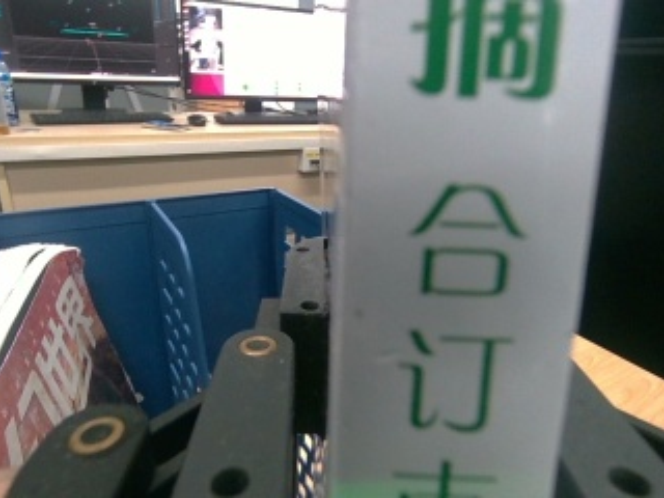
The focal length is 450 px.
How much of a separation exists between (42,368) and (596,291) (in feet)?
5.024

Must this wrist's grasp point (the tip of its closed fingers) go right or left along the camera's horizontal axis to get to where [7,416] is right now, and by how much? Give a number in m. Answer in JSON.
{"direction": "left", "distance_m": 0.104}

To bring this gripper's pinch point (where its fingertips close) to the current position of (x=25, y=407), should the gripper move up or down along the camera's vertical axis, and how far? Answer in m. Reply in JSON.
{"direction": "down", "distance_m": 0.045}

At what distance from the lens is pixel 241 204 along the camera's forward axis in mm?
299

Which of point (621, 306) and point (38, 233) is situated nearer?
point (38, 233)

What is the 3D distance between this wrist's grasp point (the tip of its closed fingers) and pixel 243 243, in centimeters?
20.7

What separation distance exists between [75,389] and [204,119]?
1467mm

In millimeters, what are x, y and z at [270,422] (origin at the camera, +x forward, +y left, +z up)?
(59, 8, -23)

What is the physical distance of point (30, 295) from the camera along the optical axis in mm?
177

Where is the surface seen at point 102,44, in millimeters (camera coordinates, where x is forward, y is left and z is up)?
(1512, 790, 705)

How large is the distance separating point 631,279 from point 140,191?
4.829ft

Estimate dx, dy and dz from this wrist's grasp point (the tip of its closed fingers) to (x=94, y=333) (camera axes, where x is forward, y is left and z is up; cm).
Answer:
(12.6, 13.6, -3.9)

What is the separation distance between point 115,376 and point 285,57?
68.55 inches

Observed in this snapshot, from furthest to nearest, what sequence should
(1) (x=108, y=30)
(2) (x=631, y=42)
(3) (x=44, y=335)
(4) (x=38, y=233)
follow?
(1) (x=108, y=30) → (2) (x=631, y=42) → (4) (x=38, y=233) → (3) (x=44, y=335)

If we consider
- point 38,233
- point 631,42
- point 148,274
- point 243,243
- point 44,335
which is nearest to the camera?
point 44,335

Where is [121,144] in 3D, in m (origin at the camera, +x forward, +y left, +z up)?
(1.266, 0.605, 0.301)

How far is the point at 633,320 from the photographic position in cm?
130.1

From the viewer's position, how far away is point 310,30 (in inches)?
69.98

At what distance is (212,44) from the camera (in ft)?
5.369

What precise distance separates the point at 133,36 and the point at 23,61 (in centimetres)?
35.9

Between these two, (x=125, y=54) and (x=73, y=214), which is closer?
(x=73, y=214)

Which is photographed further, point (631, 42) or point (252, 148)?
point (252, 148)

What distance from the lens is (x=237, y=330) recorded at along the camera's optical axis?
0.329 meters

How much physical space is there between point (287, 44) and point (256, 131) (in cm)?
45.8

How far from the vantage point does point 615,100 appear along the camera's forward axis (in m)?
1.263

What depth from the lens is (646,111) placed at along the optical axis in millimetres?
1187

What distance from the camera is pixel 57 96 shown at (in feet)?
5.466
